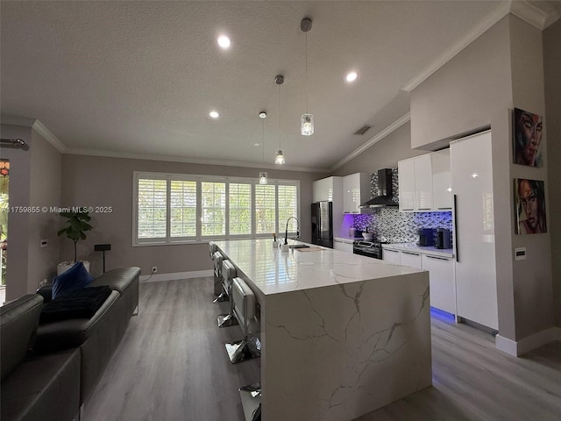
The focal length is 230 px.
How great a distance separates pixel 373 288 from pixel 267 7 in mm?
2581

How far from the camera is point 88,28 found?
215 centimetres

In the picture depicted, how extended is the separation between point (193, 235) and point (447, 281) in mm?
4705

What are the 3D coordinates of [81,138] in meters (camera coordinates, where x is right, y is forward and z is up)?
(-3.52, 4.00, 1.28)

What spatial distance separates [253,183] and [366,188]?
2697mm

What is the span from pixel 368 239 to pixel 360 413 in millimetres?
3525

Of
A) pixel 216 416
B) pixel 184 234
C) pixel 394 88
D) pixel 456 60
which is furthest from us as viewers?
pixel 184 234

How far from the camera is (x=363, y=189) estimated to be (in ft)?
16.6

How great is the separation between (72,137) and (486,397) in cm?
623

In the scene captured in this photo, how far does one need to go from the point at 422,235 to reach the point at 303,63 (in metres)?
3.09

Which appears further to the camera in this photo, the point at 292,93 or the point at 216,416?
the point at 292,93

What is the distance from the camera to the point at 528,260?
230cm

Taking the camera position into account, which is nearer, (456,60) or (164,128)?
(456,60)

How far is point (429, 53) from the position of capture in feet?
9.17

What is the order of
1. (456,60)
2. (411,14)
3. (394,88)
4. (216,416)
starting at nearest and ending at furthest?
(216,416) → (411,14) → (456,60) → (394,88)

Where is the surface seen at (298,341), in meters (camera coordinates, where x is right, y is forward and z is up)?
(0.11, 1.37, -0.79)

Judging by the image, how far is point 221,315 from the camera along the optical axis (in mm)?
3084

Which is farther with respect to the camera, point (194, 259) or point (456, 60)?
point (194, 259)

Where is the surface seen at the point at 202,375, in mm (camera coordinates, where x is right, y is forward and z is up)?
(-664, 1932, -1414)

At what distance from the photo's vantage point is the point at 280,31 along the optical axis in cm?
232

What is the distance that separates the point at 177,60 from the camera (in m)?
2.54

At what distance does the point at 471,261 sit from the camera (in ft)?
8.73

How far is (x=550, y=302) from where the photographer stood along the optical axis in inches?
96.3
